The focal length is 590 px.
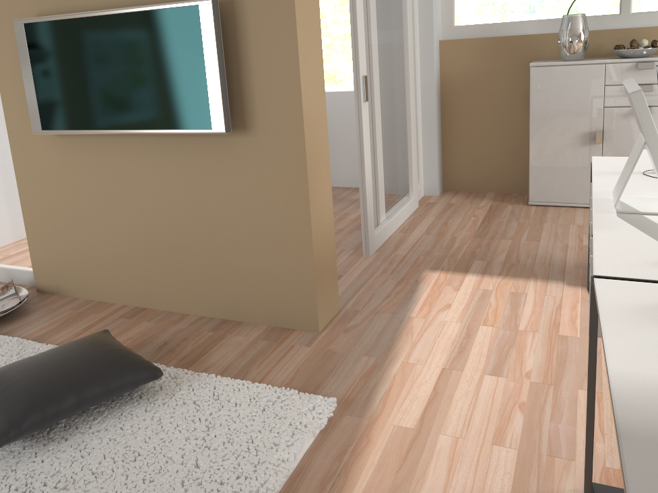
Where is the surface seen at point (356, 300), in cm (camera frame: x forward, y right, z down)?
(316, 14, 28)

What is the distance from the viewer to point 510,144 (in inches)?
192

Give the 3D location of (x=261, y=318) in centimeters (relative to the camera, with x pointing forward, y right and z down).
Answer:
(297, -33, 35)

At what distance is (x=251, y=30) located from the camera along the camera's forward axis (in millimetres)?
2483

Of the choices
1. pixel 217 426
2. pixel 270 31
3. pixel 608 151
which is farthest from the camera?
pixel 608 151

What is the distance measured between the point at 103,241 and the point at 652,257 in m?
2.65

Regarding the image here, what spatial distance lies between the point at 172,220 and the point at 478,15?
319 cm

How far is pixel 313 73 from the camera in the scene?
2579 mm

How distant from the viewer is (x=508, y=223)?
4223mm

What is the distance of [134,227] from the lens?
311cm

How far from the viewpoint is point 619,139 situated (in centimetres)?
419

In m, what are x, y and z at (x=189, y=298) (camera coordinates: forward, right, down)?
(3.11, -0.72, 0.26)

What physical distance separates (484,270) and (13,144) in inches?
108

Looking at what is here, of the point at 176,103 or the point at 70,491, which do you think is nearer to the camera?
the point at 70,491

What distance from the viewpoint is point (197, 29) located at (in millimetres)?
2447

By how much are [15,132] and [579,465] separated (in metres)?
3.12

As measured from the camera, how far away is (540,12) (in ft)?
14.9

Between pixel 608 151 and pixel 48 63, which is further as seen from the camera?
pixel 608 151

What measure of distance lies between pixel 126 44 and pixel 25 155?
108 centimetres

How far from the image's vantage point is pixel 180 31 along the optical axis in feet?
8.15

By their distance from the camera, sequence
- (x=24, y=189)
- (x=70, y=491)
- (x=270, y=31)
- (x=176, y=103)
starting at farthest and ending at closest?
(x=24, y=189) → (x=176, y=103) → (x=270, y=31) → (x=70, y=491)

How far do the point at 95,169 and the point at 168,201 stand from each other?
1.54 feet
